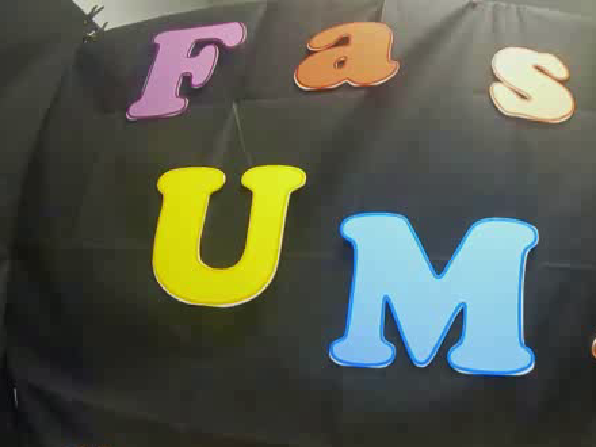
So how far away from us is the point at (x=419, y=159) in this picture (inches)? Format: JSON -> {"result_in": 30.6}
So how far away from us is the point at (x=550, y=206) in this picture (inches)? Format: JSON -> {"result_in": 27.6}
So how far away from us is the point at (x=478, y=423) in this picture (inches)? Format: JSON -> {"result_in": 25.0}
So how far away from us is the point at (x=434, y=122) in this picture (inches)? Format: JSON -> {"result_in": 31.1}
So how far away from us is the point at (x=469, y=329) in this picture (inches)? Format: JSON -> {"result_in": 26.6}
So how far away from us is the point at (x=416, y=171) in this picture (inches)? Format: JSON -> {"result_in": 30.4}
